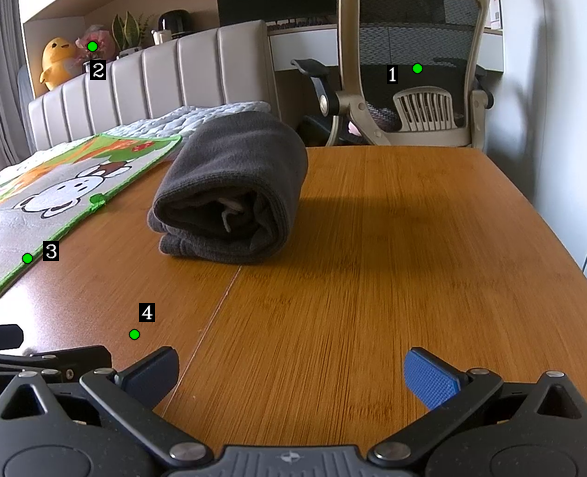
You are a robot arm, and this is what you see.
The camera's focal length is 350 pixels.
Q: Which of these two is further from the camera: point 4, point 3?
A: point 3
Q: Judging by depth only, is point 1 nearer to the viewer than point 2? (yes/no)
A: yes
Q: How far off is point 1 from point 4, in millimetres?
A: approximately 916 millimetres
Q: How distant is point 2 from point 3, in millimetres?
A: approximately 1713 millimetres
